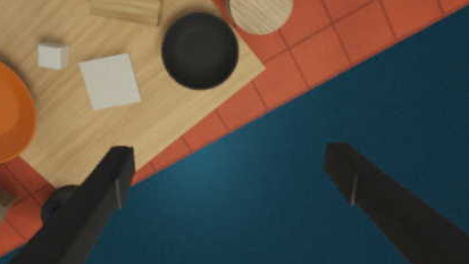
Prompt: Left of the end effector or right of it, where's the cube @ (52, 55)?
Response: left

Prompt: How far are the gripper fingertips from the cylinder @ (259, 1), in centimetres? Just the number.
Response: 21.8

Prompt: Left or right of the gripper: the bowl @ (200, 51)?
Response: left

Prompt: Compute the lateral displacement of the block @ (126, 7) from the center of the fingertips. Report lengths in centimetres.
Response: left: 9.1

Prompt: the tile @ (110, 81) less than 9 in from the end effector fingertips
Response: nope

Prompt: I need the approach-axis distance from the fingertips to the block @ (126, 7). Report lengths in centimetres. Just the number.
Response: 24.1

